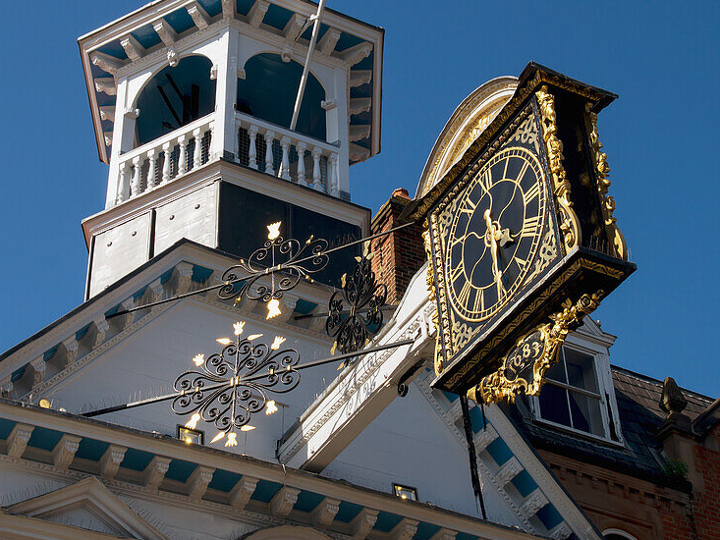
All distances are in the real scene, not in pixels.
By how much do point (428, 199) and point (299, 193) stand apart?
7781mm

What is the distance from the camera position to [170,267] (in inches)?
728

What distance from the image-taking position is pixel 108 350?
57.8ft

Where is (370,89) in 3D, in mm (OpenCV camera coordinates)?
(211, -3514, 26144)

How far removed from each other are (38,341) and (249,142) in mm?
7014

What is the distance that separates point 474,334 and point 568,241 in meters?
1.48

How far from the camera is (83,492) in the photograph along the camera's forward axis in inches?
597

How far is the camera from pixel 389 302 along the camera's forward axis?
74.9 feet

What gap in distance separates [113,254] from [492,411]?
7.08m

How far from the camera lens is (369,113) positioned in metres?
26.5

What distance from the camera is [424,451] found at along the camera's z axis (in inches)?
741

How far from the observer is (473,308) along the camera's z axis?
13.5 metres

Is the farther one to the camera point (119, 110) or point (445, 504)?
point (119, 110)

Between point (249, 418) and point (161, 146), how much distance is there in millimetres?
7618

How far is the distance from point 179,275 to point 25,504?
4.74 m

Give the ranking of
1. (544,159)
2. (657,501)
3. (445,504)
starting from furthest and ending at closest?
(657,501) > (445,504) > (544,159)

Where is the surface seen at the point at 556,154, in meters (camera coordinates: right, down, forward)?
(1.89, -1.11, 12.99)

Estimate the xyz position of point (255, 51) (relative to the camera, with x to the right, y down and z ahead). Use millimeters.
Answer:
(-1887, -3967, 24228)

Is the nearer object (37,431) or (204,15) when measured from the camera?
(37,431)

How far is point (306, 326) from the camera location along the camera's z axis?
63.5 ft

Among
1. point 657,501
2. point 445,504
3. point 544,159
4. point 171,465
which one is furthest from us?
point 657,501

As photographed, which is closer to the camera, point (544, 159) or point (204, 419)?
point (544, 159)

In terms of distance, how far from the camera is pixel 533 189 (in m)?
13.2
